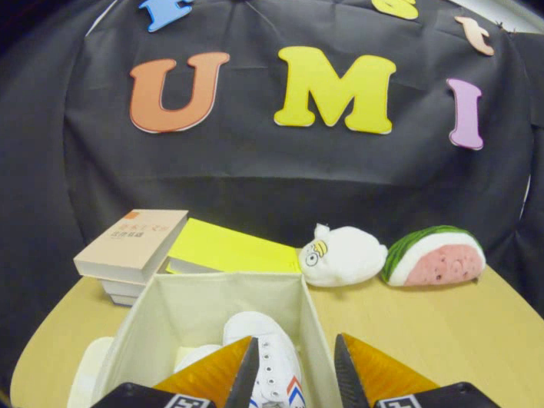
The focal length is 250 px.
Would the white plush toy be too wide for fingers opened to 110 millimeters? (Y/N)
Y
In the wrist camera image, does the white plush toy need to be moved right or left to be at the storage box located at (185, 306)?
left
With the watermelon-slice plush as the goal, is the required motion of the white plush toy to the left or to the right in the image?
right
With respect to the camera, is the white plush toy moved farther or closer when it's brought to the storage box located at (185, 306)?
closer
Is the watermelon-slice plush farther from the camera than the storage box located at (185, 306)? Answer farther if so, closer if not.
farther
